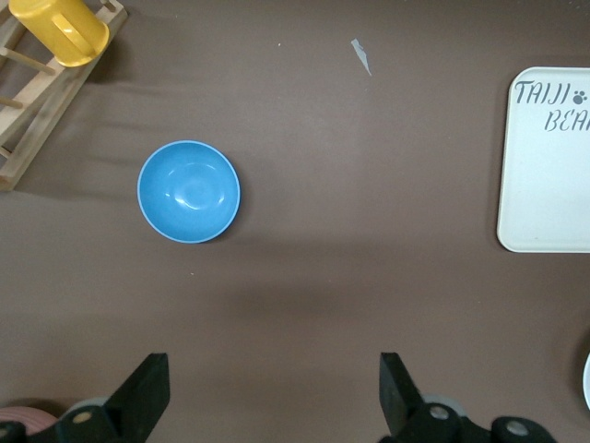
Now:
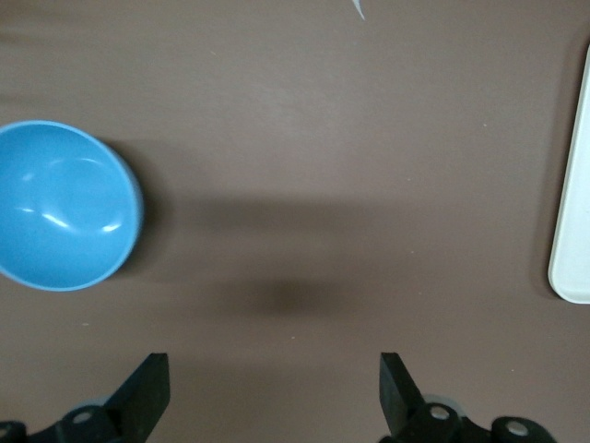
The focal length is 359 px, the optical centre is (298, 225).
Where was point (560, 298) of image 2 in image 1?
[506, 249]
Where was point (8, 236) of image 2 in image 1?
[158, 210]
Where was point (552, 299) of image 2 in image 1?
[501, 250]
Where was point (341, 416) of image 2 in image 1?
[362, 335]
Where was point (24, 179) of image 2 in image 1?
[168, 174]
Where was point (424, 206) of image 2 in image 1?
[413, 189]
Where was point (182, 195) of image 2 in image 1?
[259, 185]
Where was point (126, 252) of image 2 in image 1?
[232, 216]
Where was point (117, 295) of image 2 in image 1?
[215, 252]
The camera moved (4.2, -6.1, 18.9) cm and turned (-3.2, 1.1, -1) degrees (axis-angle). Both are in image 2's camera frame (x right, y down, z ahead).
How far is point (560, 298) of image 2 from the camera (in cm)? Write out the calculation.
Match in image 1: (506, 249)
Lens distortion: small
Without the rotation = (506, 249) rotated by (3.2, -1.1, 1) degrees = (496, 232)
Parallax in y = 232 − 298 = -66 px
Pixels from centre = 232 − 225 = 7 px
Depth = (focal length × move down − pixels from centre × move ahead) ÷ parallax = (359 × (-6.1) − 7 × 18.9) ÷ (-66) = (-2189.9 − 132.3) ÷ (-66) = -2322.2 ÷ (-66) = 35.2 cm
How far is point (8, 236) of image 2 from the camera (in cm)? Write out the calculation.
Match in image 1: (158, 210)
Lens distortion: small
Without the rotation = (158, 210) rotated by (3.2, -1.1, 1) degrees = (150, 187)
Parallax in x = 150 − 8 = 142 px
Pixels from centre = 150 − 298 = -148 px
Depth = (focal length × move right − pixels from centre × move ahead) ÷ parallax = (359 × 4.2 − (-148) × 18.9) ÷ 142 = (1507.8 − (-2797.2)) ÷ 142 = 4305 ÷ 142 = 30.3 cm
